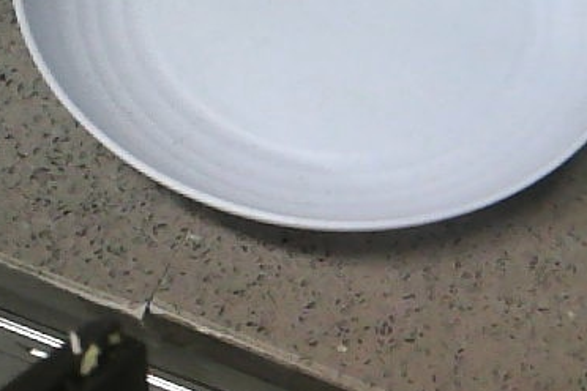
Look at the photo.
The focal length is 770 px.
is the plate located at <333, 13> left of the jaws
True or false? true
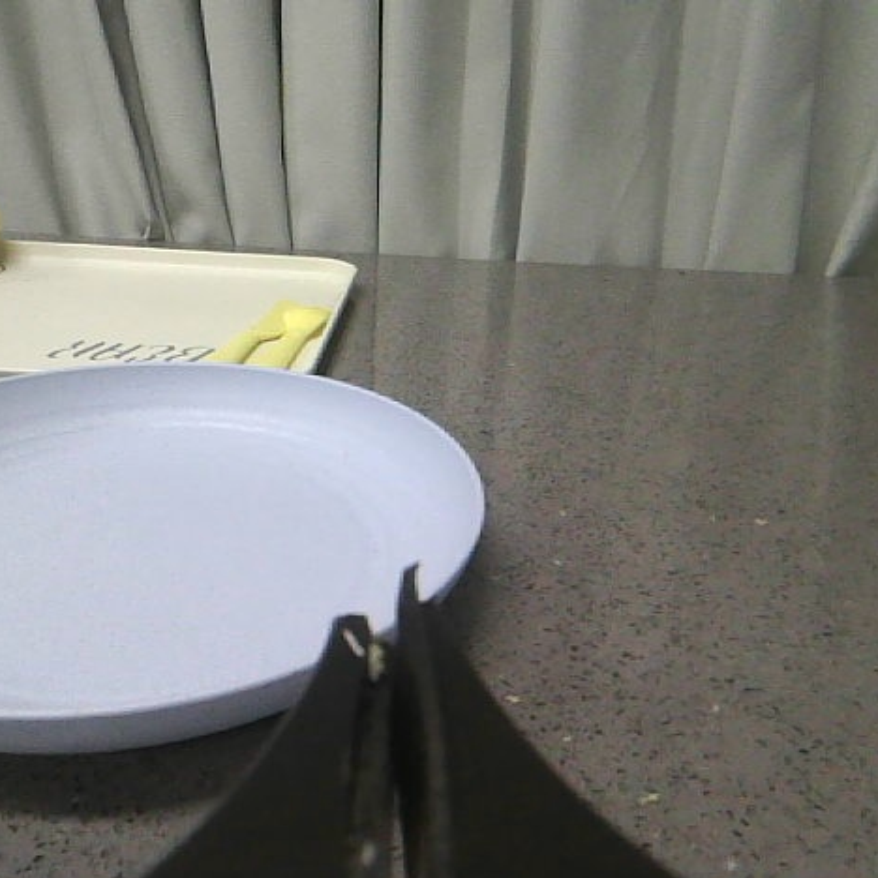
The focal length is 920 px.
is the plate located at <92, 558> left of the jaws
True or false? true
